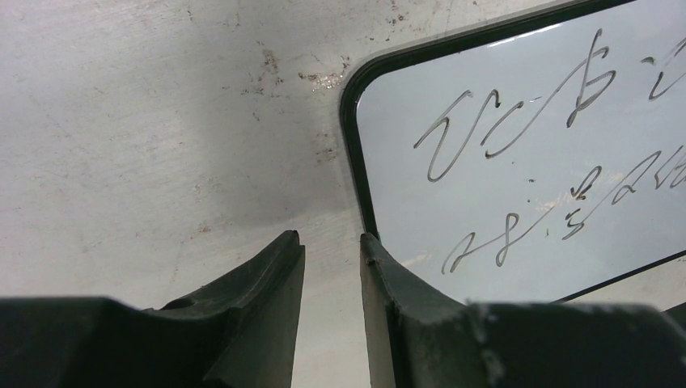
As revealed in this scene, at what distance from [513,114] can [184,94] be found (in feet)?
0.458

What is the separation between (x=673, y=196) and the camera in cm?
23.0

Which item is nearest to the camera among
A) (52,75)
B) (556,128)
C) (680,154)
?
(52,75)

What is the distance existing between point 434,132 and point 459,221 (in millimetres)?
59

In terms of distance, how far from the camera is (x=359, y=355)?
0.239 meters

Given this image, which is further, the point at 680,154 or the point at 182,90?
the point at 680,154

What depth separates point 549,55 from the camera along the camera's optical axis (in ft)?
0.490

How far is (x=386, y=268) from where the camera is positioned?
99mm

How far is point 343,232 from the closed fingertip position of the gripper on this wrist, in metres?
0.027

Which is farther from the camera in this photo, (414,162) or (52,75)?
(414,162)

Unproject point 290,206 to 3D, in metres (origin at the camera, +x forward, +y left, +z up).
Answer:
(0.159, 0.023, -0.004)

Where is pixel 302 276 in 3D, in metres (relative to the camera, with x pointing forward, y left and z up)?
(0.149, 0.017, -0.033)

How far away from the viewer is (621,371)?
29mm

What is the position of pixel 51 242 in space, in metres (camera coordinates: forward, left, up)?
(0.138, 0.115, -0.017)

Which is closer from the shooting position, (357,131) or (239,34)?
(239,34)

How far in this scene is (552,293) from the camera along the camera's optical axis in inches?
10.09

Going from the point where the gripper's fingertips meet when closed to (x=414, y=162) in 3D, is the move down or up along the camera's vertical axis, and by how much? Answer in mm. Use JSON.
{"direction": "up", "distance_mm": 34}

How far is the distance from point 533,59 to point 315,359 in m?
0.208

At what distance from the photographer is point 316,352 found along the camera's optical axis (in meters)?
0.224

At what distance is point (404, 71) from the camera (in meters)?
0.137

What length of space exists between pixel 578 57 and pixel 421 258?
122 mm

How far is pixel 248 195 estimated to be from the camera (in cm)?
15.0

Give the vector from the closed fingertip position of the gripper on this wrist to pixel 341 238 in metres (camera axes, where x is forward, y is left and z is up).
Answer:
(0.027, -0.005, -0.003)

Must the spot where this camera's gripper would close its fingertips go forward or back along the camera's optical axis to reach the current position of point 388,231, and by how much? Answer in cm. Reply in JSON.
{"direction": "forward", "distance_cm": 3.2}

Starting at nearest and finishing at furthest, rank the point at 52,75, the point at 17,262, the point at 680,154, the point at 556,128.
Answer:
1. the point at 52,75
2. the point at 17,262
3. the point at 556,128
4. the point at 680,154

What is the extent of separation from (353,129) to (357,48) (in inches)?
1.22

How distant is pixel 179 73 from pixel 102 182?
5.2cm
